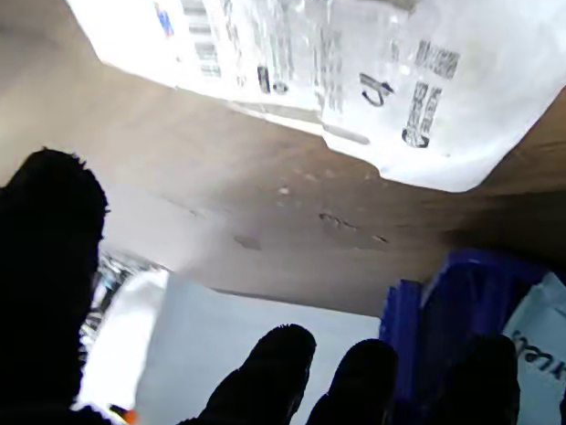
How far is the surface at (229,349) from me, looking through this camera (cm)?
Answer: 88.2 centimeters.
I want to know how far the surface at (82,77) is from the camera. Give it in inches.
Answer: 12.5 inches.
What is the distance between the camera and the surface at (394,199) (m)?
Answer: 0.306 meters.
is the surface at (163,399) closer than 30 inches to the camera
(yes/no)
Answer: No.
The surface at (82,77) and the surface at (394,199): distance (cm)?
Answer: 20.9 centimeters.
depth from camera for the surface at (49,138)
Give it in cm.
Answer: 45.9 centimeters.
